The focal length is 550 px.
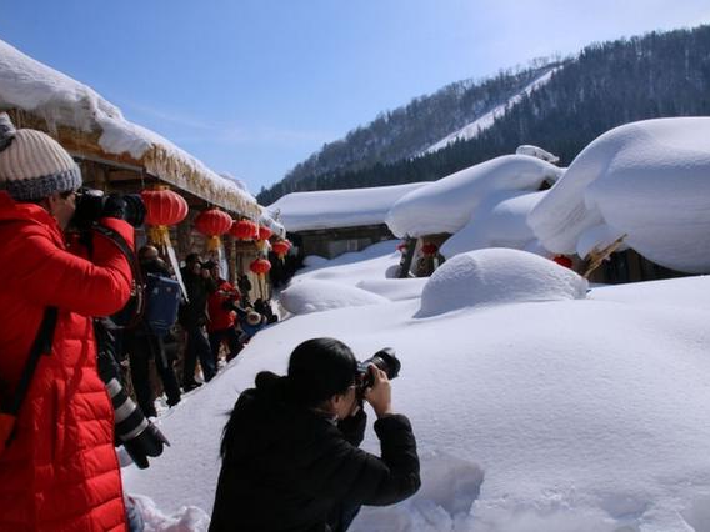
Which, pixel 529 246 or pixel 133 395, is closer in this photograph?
pixel 133 395

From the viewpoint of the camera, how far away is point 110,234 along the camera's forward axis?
1.49m

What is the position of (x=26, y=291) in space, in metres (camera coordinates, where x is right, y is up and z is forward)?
(-0.75, -0.06, 1.26)

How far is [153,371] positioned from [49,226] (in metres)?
4.74

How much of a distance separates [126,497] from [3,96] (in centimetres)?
251

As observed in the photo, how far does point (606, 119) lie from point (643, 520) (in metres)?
66.7

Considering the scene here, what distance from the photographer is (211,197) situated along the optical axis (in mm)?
6887

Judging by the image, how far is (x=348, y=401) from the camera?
4.75 ft

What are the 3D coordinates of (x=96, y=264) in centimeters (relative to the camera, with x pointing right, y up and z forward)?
(-67, 0, 142)

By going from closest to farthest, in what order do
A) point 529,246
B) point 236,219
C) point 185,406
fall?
point 185,406, point 236,219, point 529,246

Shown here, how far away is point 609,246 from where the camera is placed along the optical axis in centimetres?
882

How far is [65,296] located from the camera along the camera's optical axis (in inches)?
50.5

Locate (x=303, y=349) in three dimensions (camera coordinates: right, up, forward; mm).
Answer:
(-133, -213, 1409)

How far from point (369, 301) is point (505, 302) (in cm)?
305

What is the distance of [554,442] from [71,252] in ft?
6.01

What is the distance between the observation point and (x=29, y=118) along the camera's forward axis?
331cm

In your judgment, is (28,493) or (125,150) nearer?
(28,493)

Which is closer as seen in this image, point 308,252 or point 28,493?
point 28,493

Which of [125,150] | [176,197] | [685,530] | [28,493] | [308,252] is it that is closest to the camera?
[28,493]

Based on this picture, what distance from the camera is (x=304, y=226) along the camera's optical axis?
27.5 meters

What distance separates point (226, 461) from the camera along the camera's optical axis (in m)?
1.44

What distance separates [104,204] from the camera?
61.3 inches

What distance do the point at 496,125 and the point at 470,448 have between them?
67293 millimetres
